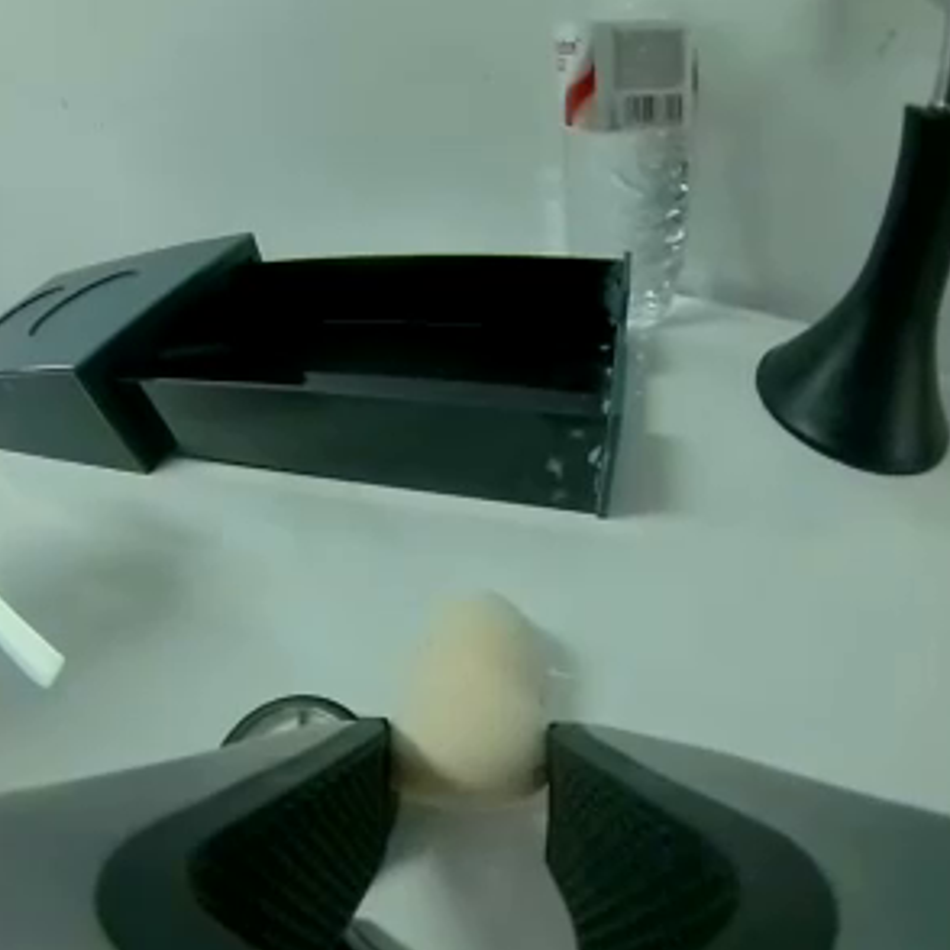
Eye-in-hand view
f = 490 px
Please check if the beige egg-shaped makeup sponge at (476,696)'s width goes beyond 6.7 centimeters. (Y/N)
N

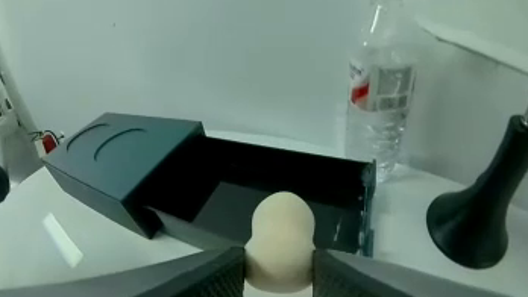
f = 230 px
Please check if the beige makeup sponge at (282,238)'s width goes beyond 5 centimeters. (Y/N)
N

